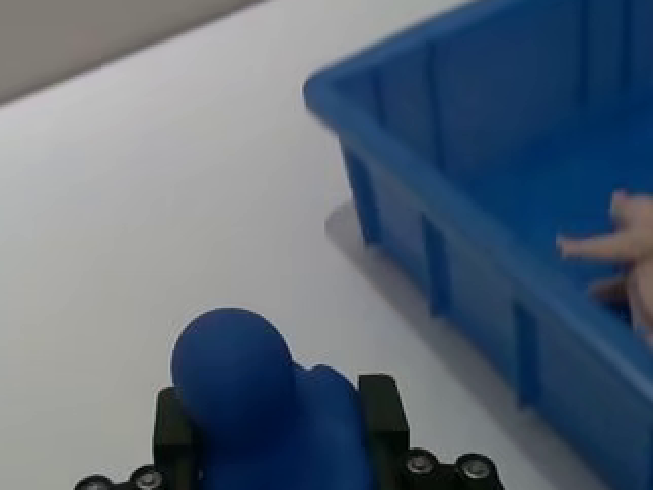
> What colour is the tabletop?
White
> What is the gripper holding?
A smooth, rounded blue object
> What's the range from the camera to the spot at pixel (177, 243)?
Approx. 13.1in.
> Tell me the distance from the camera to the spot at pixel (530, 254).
Approx. 7.9in.
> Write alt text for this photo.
A black gripper holds a rounded blue object beside a blue plastic bin on a white surface.
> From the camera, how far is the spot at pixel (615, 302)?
Approx. 10.5in.
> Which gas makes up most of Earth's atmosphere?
Nitrogen
